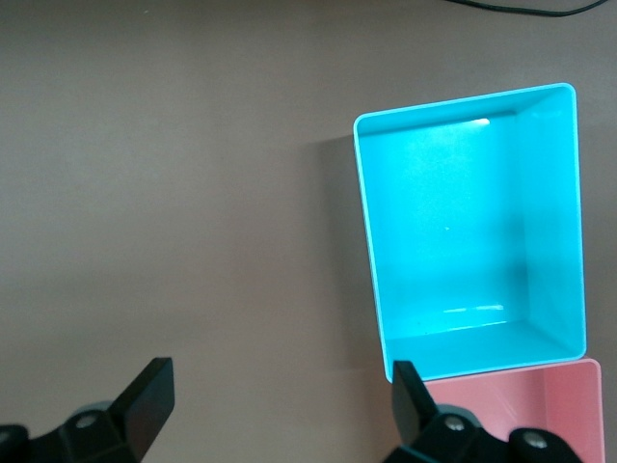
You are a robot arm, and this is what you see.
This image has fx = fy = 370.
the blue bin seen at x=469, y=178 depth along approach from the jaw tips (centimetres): 36.6
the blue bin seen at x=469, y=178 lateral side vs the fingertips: right
